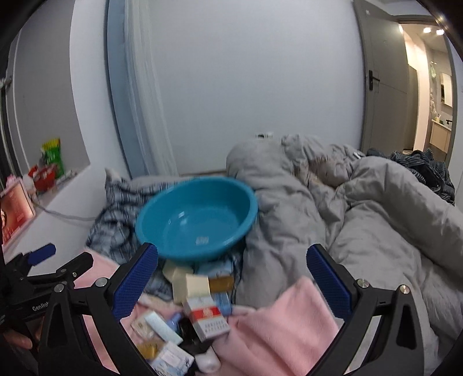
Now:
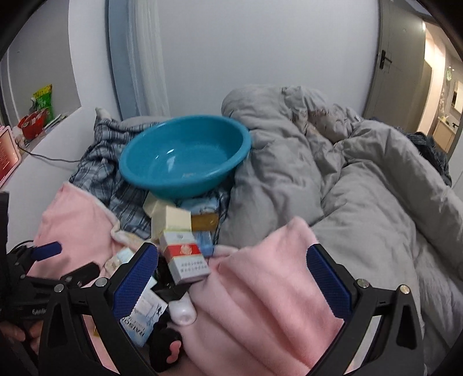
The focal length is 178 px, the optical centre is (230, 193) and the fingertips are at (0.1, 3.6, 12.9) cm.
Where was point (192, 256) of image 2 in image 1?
[213, 317]
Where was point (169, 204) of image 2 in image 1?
[187, 272]
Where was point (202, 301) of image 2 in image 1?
[224, 353]
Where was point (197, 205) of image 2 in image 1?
[213, 269]
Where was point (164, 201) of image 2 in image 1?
[182, 268]
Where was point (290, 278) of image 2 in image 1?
[299, 332]
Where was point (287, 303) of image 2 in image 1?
[296, 352]
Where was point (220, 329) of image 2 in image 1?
[242, 374]
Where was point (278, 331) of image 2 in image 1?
[290, 373]
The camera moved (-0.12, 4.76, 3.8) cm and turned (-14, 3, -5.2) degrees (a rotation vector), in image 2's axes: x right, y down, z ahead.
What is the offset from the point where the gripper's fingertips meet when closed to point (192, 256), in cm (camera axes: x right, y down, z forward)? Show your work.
In image 1: (213, 317)
Lens distortion: too large to triangulate
Depth: about 25.6 cm
Right of the camera: about -5.9 cm
Down from the camera: about 9.6 cm
From the fingertips = (right, down, depth) - fingertips = (-5.9, 9.6, 25.6) - (0.1, 3.6, 12.9) = (-6.0, 6.0, 12.7) cm
Would closing now pinch that exact spot? no
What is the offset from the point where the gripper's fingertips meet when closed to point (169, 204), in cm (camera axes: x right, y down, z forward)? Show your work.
In image 1: (187, 272)
Lens distortion: too large to triangulate
Depth: about 36.0 cm
Right of the camera: about -13.0 cm
Down from the camera: about 2.4 cm
From the fingertips = (right, down, depth) - fingertips = (-13.0, 2.4, 36.0) - (0.1, 3.6, 12.9) = (-13.1, -1.2, 23.1) cm
Would closing now pinch that exact spot? no
